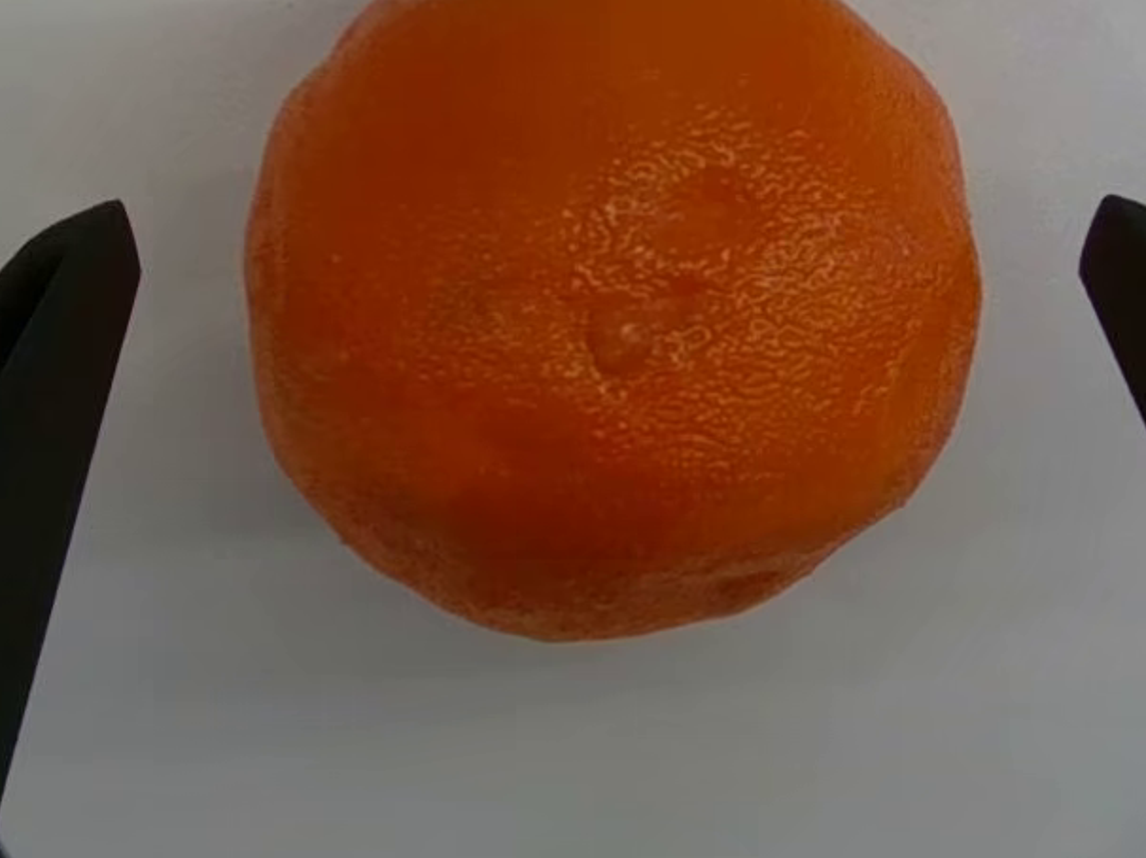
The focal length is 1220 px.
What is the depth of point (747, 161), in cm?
9.6
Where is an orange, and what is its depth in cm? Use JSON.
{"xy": [613, 259], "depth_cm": 9.5}
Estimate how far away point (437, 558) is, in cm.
10.8
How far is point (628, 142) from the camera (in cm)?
9.5
